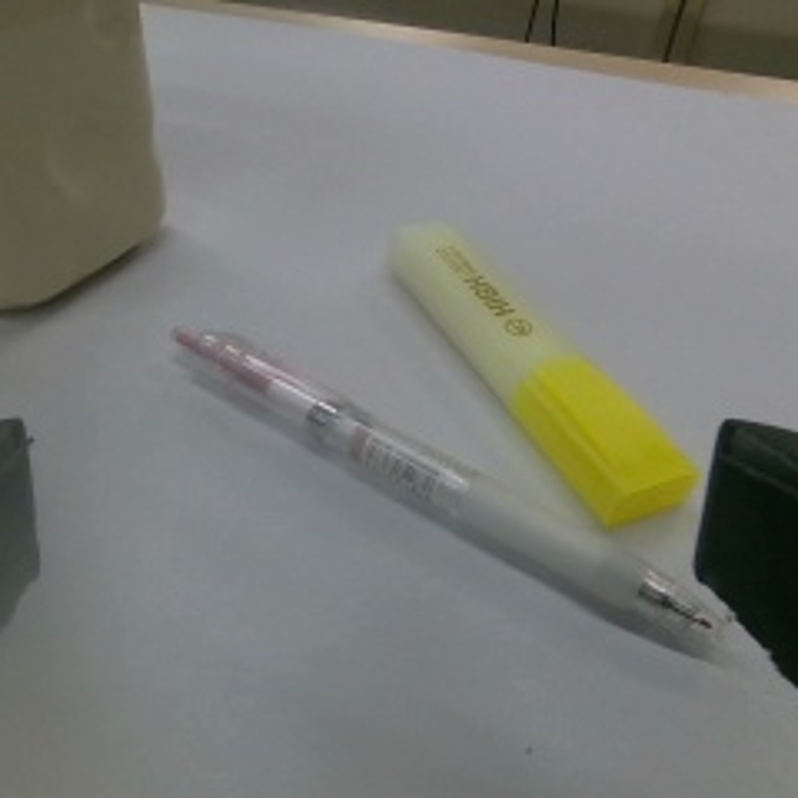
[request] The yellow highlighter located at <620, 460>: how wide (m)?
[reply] The yellow highlighter located at <620, 460>: about 0.021 m.
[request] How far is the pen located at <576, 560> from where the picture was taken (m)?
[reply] I'd say 0.147 m.
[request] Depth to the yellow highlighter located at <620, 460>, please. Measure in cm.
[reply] Its depth is about 15.7 cm.
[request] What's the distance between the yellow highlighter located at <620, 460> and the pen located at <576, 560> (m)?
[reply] That's roughly 0.026 m.
